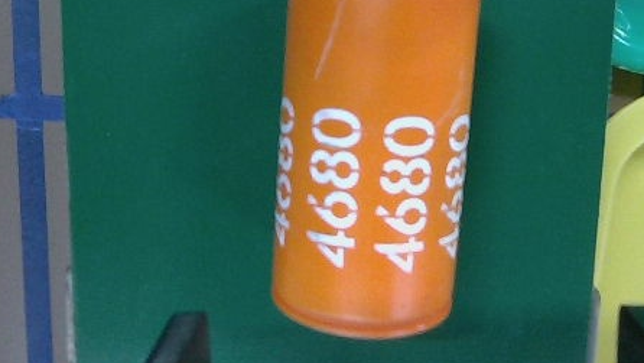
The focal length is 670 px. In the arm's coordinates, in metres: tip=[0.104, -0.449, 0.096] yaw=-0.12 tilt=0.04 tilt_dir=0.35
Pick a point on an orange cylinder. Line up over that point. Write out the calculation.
Orange cylinder: at (380, 47)
Where the gripper would land: (408, 324)
Gap right in the picture ≈ -0.007 m
Gap up in the picture ≈ 0.067 m
Picture right, in the arm's axes = (cos(yaw), sin(yaw)) = (cos(-0.12), sin(-0.12)) = (0.993, -0.120)
Picture up, in the arm's axes = (-sin(yaw), cos(yaw)) = (0.120, 0.993)
Move = gap right · picture right + gap up · picture up = -0.007 · (0.993, -0.120) + 0.067 · (0.120, 0.993) = (0.001, 0.067) m
New position = tip + move = (0.104, -0.449) + (0.001, 0.067) = (0.105, -0.382) m
Distance to move = √(0.001² + 0.067²) = 0.067 m
Lined up already (within 0.02 m)? 0.067 ≥ 0.02, so no
